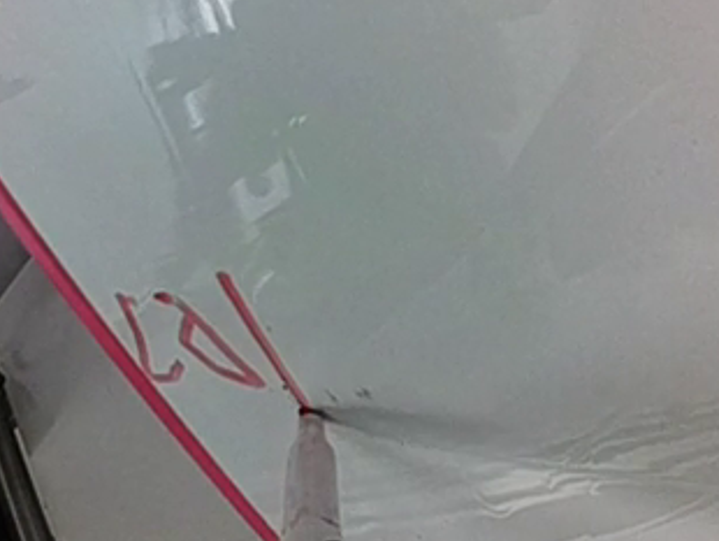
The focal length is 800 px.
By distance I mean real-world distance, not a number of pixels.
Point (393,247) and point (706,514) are 7 centimetres apart.
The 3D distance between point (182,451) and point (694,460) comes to 36 centimetres.
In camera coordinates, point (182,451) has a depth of 44 centimetres.
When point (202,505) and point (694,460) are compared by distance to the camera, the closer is point (694,460).
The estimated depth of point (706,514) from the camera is 13 centimetres.
